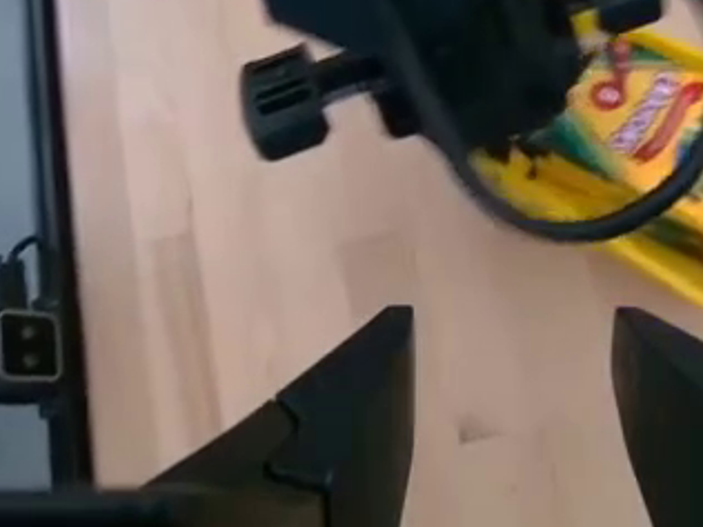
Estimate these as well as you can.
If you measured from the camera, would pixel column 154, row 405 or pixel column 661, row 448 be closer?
pixel column 661, row 448
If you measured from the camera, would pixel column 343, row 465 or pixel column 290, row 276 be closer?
pixel column 343, row 465
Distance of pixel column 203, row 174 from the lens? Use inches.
19.6 in
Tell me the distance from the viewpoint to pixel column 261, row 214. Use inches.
18.7 in
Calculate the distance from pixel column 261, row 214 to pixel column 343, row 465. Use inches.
16.4 in
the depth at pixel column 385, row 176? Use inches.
17.5 in
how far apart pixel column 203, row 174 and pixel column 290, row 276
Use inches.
3.9 in
